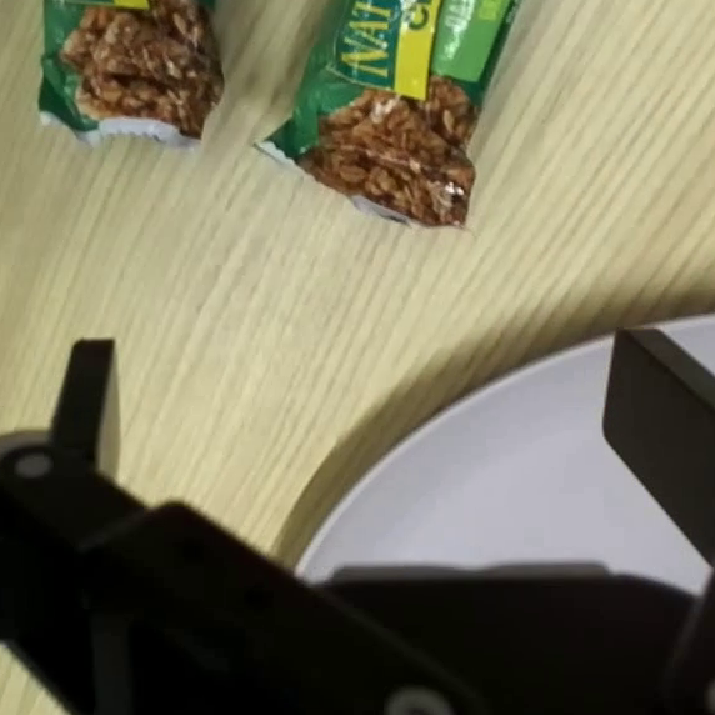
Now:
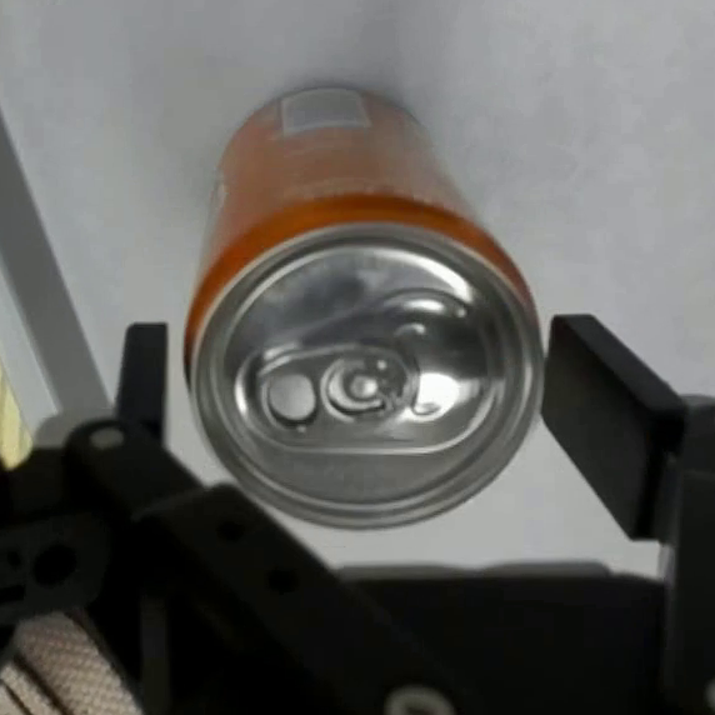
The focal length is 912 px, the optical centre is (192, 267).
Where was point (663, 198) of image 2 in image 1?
out of view
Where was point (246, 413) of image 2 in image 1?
out of view
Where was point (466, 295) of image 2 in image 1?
out of view
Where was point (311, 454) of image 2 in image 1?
out of view
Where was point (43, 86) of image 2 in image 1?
out of view
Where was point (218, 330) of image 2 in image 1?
out of view
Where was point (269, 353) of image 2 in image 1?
out of view
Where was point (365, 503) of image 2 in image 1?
out of view
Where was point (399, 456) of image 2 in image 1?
out of view
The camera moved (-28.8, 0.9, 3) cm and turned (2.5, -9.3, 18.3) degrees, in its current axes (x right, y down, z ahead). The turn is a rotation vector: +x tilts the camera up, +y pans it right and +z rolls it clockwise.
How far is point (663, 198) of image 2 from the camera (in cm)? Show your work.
In image 1: out of view, so can't triangulate
Depth by eye ≈ 23.0 cm
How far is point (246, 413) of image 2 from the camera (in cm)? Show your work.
In image 1: out of view, so can't triangulate
Depth by eye ≈ 15.2 cm
